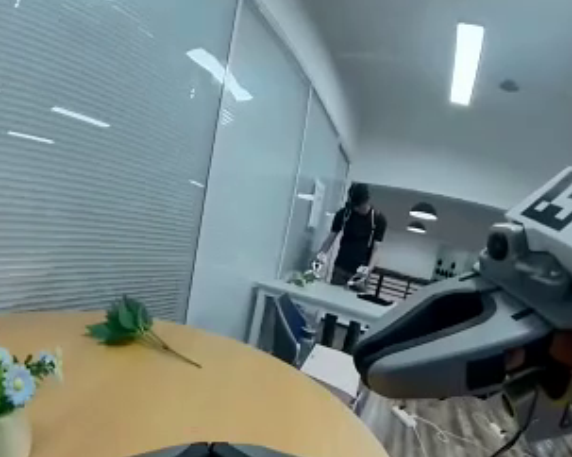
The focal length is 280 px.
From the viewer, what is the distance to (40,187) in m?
0.674

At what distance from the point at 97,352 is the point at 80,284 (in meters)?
0.446

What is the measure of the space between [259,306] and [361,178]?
310.9 centimetres

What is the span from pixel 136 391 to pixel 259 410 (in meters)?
0.232

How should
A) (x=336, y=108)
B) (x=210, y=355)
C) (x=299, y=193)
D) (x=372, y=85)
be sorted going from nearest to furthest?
(x=210, y=355)
(x=299, y=193)
(x=336, y=108)
(x=372, y=85)

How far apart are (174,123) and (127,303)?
34.27 inches

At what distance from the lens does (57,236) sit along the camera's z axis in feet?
2.391

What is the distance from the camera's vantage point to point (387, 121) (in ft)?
14.731

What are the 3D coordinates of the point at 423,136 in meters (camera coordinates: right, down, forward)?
(2.052, -1.401, 4.379)

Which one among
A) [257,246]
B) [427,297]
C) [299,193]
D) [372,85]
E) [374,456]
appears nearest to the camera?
[427,297]

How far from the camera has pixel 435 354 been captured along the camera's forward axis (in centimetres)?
14.2

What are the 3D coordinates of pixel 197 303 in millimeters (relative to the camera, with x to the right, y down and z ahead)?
(-479, 400, 1474)

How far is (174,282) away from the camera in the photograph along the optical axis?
4.225ft

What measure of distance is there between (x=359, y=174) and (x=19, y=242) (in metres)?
4.462

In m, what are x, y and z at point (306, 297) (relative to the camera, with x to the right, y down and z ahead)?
(0.149, 0.452, 1.905)

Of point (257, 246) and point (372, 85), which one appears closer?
point (257, 246)

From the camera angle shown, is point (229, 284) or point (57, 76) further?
point (229, 284)

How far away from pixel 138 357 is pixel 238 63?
5.379 feet

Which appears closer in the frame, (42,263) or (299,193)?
(42,263)

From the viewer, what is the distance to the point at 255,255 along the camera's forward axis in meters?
2.075

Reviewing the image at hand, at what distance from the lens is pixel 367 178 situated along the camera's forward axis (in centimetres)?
455.4

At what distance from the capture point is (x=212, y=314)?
163.6 cm

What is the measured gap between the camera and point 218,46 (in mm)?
1418
